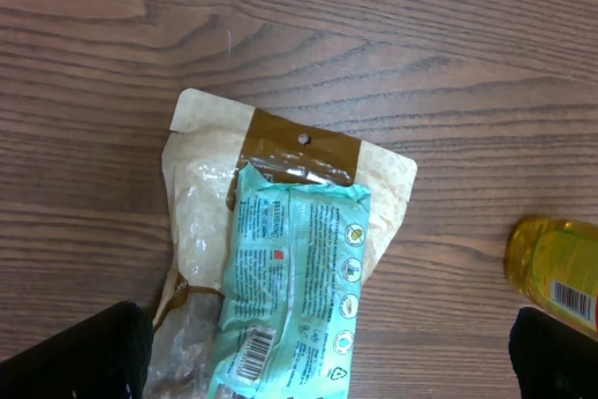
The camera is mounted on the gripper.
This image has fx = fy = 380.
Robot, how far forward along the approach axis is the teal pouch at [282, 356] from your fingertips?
Estimated 6.8 cm.
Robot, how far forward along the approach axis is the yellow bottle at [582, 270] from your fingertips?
Estimated 10.3 cm.
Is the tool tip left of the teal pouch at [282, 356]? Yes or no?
no
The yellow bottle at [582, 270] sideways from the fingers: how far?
Just about 14.9 cm right.
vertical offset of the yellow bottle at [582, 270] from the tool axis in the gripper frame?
Move the gripper 6.3 cm down.
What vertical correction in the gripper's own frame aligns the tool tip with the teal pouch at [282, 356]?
Shift 9.2 cm down.
